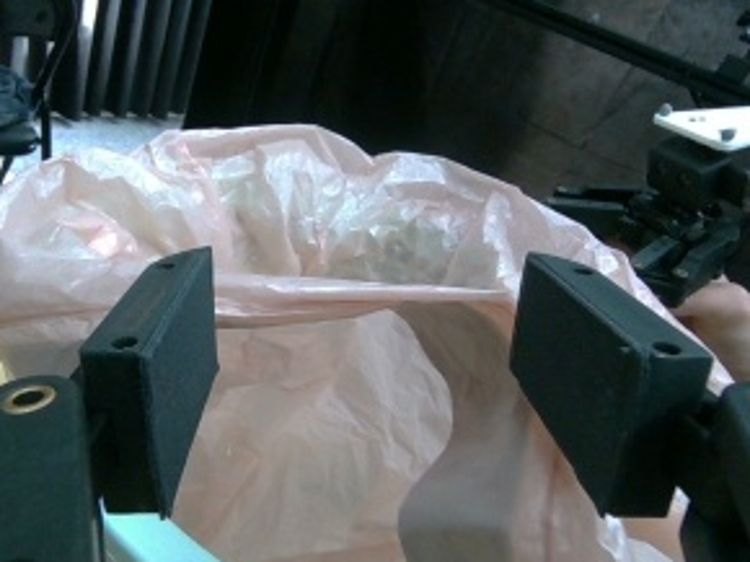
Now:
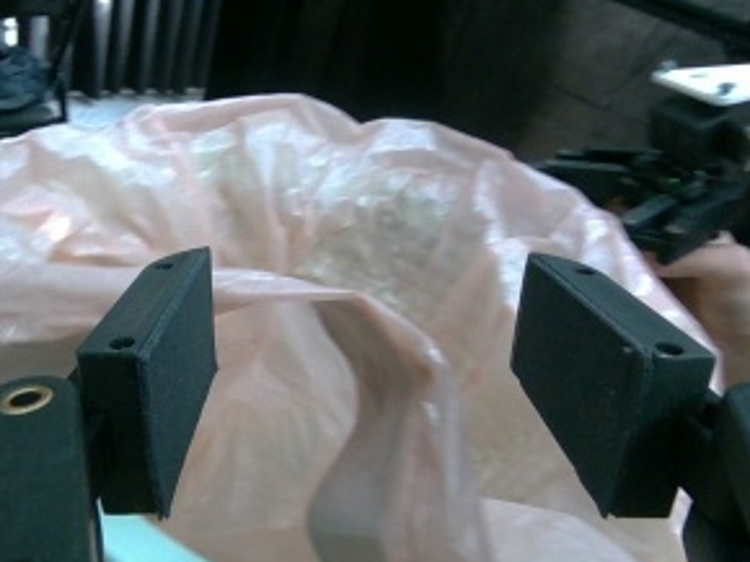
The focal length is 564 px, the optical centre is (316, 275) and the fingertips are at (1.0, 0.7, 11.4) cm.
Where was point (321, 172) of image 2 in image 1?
[336, 201]
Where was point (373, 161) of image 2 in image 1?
[386, 193]
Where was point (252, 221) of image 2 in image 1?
[266, 248]
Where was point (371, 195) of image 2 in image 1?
[382, 225]
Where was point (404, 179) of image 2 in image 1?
[415, 211]
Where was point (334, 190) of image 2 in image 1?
[348, 219]
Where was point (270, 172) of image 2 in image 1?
[288, 200]
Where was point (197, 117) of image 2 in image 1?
[220, 144]
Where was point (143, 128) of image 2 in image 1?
[170, 152]
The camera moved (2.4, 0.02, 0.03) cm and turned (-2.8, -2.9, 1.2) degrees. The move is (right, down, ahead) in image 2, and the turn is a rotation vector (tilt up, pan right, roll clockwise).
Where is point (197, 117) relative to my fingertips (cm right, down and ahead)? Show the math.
In image 1: (220, 144)
Lens distortion: small
Corrected for the turn = (220, 144) rotated by (2.8, 2.9, -1.2) degrees = (245, 117)
Shift in x = 245 - 197 = 48 px
Pixels from centre = 245 - 316 = -71 px
Depth = (focal length * move right - pixels from centre * move ahead) / shift = (564 * 2.4 - (-71) * 0.03) / 48 = (1353.6 - (-2.13)) / 48 = 1355.73 / 48 = 28.2 cm
Right of the camera = (x - centre x) * depth / focal length = (197 - 316) * 28.2 / 564 = -5.9 cm
Down from the camera = (y - centre y) * depth / focal length = (117 - 275) * 28.2 / 564 = -7.9 cm
Offset = (right, down, depth) - fingertips = (-5.9, -7.9, 28.2) - (1.0, 0.7, 11.4) = (-6.9, -8.6, 16.8) cm
If I closed now, would that point be between the fingertips? no
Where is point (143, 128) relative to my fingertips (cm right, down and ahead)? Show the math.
In image 1: (170, 152)
Lens distortion: small
Corrected for the turn = (170, 152) rotated by (2.8, 2.9, -1.2) degrees = (196, 127)
Shift in x = 196 - 143 = 53 px
Pixels from centre = 196 - 316 = -120 px
Depth = (focal length * move right - pixels from centre * move ahead) / shift = (564 * 2.4 - (-120) * 0.03) / 53 = (1353.6 - (-3.6)) / 53 = 1357.2 / 53 = 25.6 cm
Right of the camera = (x - centre x) * depth / focal length = (143 - 316) * 25.6 / 564 = -7.9 cm
Down from the camera = (y - centre y) * depth / focal length = (128 - 275) * 25.6 / 564 = -6.7 cm
Offset = (right, down, depth) - fingertips = (-7.9, -6.7, 25.6) - (1.0, 0.7, 11.4) = (-8.9, -7.4, 14.2) cm
If I closed now, would that point be between the fingertips? no
